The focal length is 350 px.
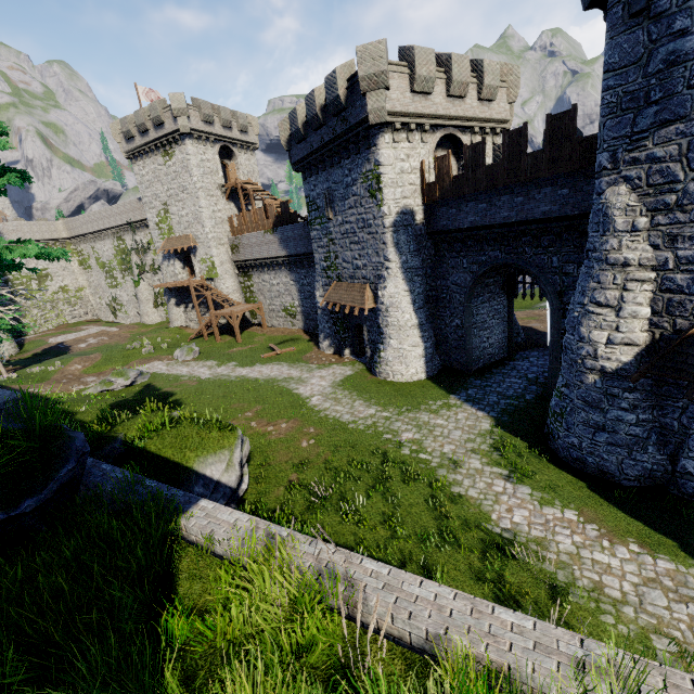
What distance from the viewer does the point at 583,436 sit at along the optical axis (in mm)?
11891

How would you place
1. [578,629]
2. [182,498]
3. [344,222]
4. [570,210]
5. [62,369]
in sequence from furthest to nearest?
[62,369] → [344,222] → [570,210] → [578,629] → [182,498]

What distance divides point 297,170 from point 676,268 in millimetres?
23072

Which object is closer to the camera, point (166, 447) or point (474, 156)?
point (166, 447)

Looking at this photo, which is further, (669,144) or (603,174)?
(603,174)

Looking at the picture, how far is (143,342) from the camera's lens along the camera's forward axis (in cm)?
3738

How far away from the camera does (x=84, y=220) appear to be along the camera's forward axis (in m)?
50.9

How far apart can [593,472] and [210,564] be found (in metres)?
12.5

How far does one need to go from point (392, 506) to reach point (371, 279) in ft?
45.4

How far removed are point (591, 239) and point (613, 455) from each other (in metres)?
7.04

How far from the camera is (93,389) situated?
26609 millimetres

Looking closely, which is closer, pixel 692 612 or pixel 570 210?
pixel 692 612

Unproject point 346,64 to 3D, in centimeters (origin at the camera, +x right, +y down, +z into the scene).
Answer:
(-3, -1458, 1791)

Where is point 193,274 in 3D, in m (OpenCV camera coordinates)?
(-18.52, -8.70, 41.88)

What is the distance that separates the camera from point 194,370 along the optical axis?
28.6 metres

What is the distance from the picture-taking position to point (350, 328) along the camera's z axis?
26406 mm

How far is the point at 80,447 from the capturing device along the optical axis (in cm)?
559

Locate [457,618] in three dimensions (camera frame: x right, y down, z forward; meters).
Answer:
(1.11, 2.74, 3.50)

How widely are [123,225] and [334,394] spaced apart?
145ft

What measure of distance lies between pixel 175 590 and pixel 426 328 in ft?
61.5

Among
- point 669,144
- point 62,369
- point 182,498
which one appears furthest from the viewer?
point 62,369

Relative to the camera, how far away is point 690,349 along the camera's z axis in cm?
923

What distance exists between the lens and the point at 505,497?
11359 millimetres
